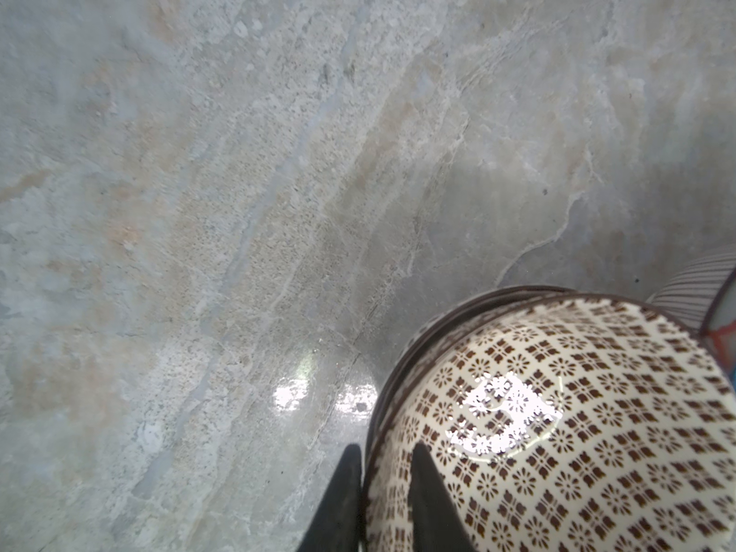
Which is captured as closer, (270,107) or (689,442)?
(689,442)

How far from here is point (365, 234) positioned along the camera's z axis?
0.16 metres

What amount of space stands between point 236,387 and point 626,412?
17.1 centimetres

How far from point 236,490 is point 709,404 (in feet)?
0.67

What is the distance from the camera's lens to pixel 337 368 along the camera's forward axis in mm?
162

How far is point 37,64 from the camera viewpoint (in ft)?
0.49

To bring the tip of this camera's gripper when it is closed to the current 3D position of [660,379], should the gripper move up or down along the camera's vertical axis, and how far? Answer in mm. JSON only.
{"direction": "up", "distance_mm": 21}

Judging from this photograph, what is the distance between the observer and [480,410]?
0.433 ft

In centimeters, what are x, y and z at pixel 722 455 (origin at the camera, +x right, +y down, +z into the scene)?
(11.0, 5.2, 8.7)

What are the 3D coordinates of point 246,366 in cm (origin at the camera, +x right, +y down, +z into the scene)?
(-6.1, 4.4, 16.1)

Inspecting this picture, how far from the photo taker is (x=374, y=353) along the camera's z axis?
16.1cm

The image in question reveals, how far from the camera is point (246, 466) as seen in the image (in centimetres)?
16.6

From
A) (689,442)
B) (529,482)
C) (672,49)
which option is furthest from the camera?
(672,49)

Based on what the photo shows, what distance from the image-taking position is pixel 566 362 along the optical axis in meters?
0.12

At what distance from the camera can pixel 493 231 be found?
0.16m

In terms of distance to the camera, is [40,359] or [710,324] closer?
[710,324]

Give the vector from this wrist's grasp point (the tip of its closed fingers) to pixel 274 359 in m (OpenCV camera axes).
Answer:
(-0.052, -0.013, 0.068)

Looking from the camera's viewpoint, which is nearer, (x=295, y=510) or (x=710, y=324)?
(x=710, y=324)

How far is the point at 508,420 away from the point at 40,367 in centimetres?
22.4

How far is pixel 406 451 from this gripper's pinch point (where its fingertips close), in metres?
0.009

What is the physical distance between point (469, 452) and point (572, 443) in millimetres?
42

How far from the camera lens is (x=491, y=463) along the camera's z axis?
5.16 inches

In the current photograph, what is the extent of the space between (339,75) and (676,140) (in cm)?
17.5

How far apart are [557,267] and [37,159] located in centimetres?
25.5

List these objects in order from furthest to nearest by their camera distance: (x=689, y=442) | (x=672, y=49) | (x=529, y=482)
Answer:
1. (x=672, y=49)
2. (x=529, y=482)
3. (x=689, y=442)

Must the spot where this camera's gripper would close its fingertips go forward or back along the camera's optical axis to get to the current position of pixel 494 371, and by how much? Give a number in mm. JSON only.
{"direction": "forward", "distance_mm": 35}

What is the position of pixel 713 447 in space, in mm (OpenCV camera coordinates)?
(108, 50, 89)
